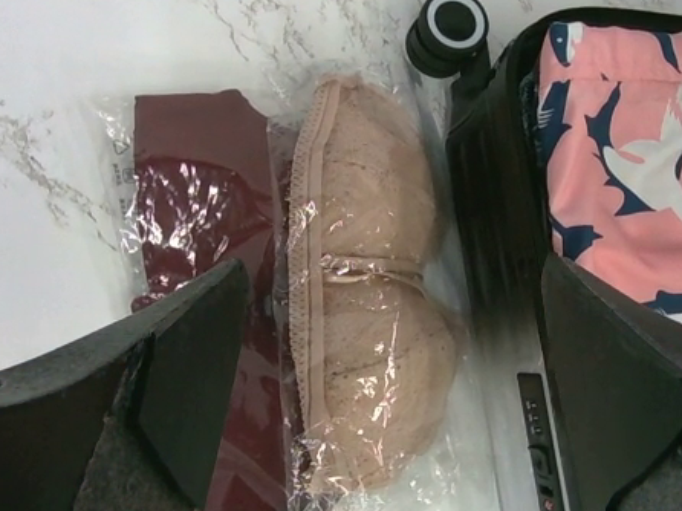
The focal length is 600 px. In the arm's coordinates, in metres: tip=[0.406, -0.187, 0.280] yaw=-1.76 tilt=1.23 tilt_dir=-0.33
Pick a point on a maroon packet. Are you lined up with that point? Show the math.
Maroon packet: pixel (199, 144)
Going straight down, the gripper lands at: (241, 352)
Gap right in the picture ≈ -0.040 m
Gap up in the picture ≈ 0.120 m
Picture right, in the arm's axes = (cos(yaw), sin(yaw)) = (cos(-1.76), sin(-1.76)) = (-0.188, -0.982)
Picture up, in the arm's axes = (-sin(yaw), cos(yaw)) = (0.982, -0.188)
Move = gap right × picture right + gap up × picture up = -0.040 × (-0.188, -0.982) + 0.120 × (0.982, -0.188) = (0.125, 0.017) m
New position = tip + move = (0.406, -0.187) + (0.125, 0.017) = (0.531, -0.170) m
Length of the move = √(0.125² + 0.017²) = 0.126 m
Lined up (within 0.02 m)? 0.126 ≥ 0.02, so no
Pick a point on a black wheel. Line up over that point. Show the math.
Black wheel: pixel (450, 28)
Going straight down, the gripper lands at: (241, 352)
Gap right in the picture ≈ 0.128 m
Gap up in the picture ≈ 0.236 m
Picture right, in the arm's axes = (cos(yaw), sin(yaw)) = (cos(-1.76), sin(-1.76)) = (-0.188, -0.982)
Picture up, in the arm's axes = (-sin(yaw), cos(yaw)) = (0.982, -0.188)
Move = gap right × picture right + gap up × picture up = 0.128 × (-0.188, -0.982) + 0.236 × (0.982, -0.188) = (0.208, -0.170) m
New position = tip + move = (0.406, -0.187) + (0.208, -0.170) = (0.614, -0.357) m
Length of the move = √(0.208² + (-0.170)²) = 0.269 m
Lined up before the move (within 0.02 m)? 0.269 ≥ 0.02, so no
